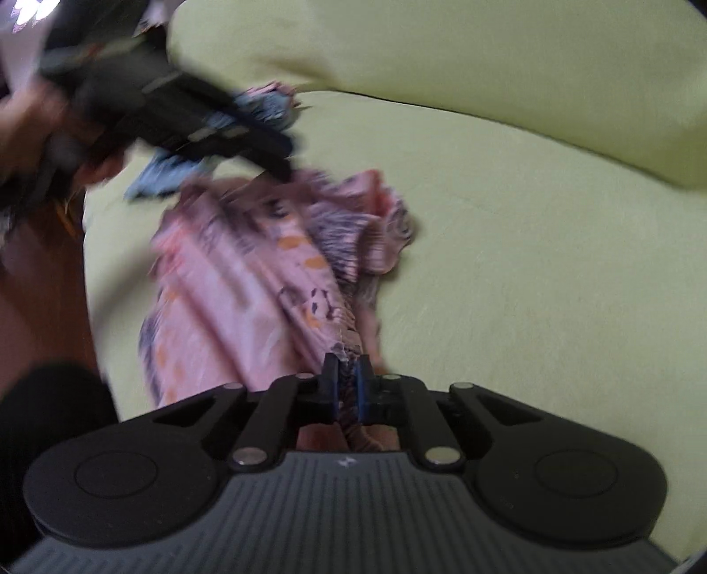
The depth at the spot at [329, 535] is 3.9 centimeters.
The camera's distance to the spot at [158, 424] comes out to 6.1 centimeters.
From where the picture was taken, the spot at [91, 178] is about 18.7 centimeters away.
